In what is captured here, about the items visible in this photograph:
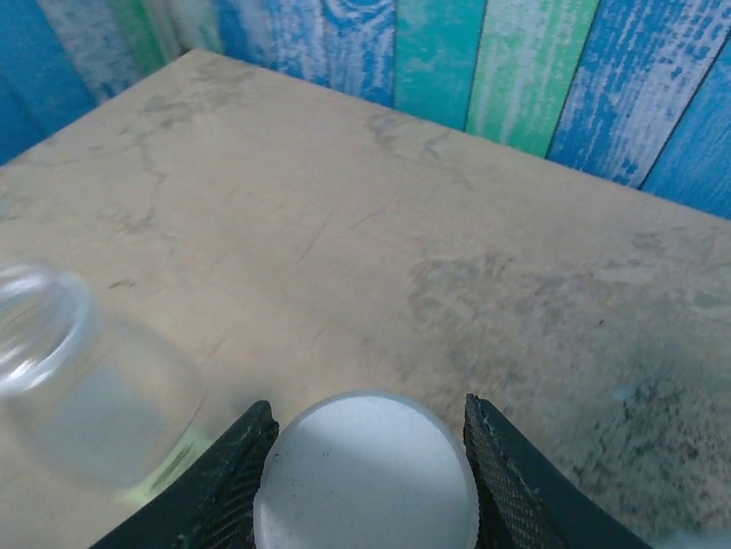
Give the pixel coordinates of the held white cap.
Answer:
(366, 486)

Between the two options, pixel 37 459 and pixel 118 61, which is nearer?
pixel 37 459

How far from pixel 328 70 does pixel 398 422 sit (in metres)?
0.556

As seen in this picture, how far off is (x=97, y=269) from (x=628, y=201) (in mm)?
487

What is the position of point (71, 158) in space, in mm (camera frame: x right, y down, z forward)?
(-329, -127, 495)

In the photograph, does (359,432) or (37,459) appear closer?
(359,432)

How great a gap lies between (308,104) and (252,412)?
50.5 centimetres

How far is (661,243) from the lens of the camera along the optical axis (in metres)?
0.382

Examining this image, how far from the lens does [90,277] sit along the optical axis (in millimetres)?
390

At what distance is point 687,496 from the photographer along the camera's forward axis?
0.868ft

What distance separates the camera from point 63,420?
0.313m

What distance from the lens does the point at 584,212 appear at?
40.7 centimetres

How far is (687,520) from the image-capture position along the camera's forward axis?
257mm

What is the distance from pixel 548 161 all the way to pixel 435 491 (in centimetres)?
43.9

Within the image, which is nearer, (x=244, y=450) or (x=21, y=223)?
(x=244, y=450)

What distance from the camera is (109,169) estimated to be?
18.87 inches

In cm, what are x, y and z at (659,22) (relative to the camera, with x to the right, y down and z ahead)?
(22.8, -19.4, 34.4)

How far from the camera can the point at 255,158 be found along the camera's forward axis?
47.9cm
